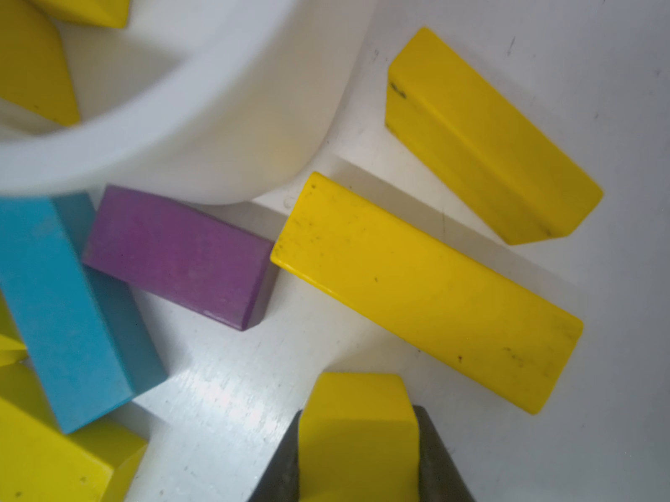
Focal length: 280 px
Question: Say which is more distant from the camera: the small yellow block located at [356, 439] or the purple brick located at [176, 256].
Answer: purple brick

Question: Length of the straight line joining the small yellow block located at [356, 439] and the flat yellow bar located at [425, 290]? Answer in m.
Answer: 0.044

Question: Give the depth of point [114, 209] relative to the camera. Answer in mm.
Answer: 92

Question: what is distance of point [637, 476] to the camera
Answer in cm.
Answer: 9.4

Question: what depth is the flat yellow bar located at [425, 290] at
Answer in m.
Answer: 0.087

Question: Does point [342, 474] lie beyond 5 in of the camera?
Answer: no

